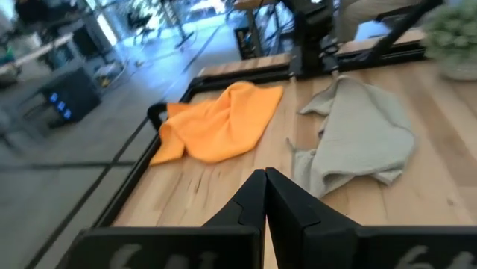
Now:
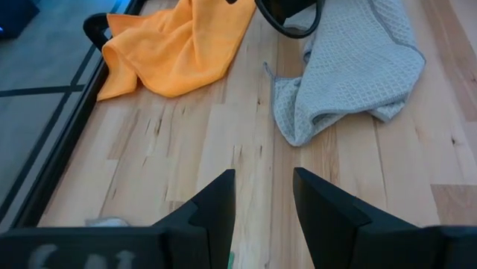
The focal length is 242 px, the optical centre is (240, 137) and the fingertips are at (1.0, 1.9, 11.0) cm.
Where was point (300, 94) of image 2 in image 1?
[315, 160]
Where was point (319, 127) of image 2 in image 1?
[331, 187]
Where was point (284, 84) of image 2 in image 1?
[302, 154]
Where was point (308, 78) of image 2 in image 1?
[321, 149]
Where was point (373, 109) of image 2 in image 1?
[375, 173]
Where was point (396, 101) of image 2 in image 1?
[393, 167]
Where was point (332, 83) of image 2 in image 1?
[340, 152]
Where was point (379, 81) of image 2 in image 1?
[380, 152]
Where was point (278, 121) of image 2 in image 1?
[297, 181]
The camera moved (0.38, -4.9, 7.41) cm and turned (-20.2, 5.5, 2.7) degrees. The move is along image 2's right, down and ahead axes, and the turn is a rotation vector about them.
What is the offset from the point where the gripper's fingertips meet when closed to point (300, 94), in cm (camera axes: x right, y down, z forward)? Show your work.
Same point in image 1: (315, 160)
Lens distortion: small
Corrected for the turn = (315, 160) rotated by (20.2, -5.5, -2.7) degrees = (291, 71)
Shift in y = 71 - 94 = -23 px
Pixels from centre = 71 - 137 = -66 px
Depth = (focal length × move down - pixels from centre × move ahead) / shift = (242 × (-4.9) - (-66) × 7.41) / (-23) = (-1185.8 - (-489.06)) / (-23) = -696.74 / (-23) = 30.3 cm
Right of the camera = (x - centre x) × depth / focal length = (300 - 240) × 30.3 / 242 = 7.5 cm
Down from the camera = (y - centre y) × depth / focal length = (94 - 137) × 30.3 / 242 = -5.4 cm
Offset = (right, down, depth) - fingertips = (7.5, -5.4, 30.3) - (1.0, 1.9, 11.0) = (6.5, -7.3, 19.3) cm
Between the fingers? no
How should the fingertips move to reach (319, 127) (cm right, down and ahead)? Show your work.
Same point in image 1: (331, 187)
Lens distortion: small
Corrected for the turn = (331, 187) rotated by (20.2, -5.5, -2.7) degrees = (305, 97)
Shift in y = 97 - 127 = -30 px
Pixels from centre = 97 - 137 = -40 px
Depth = (focal length × move down - pixels from centre × move ahead) / shift = (242 × (-4.9) - (-40) × 7.41) / (-30) = (-1185.8 - (-296.4)) / (-30) = -889.4 / (-30) = 29.6 cm
Right of the camera = (x - centre x) × depth / focal length = (319 - 240) × 29.6 / 242 = 9.7 cm
Down from the camera = (y - centre y) × depth / focal length = (127 - 137) × 29.6 / 242 = -1.2 cm
Offset = (right, down, depth) - fingertips = (9.7, -1.2, 29.6) - (1.0, 1.9, 11.0) = (8.7, -3.1, 18.6) cm
Between the fingers? no
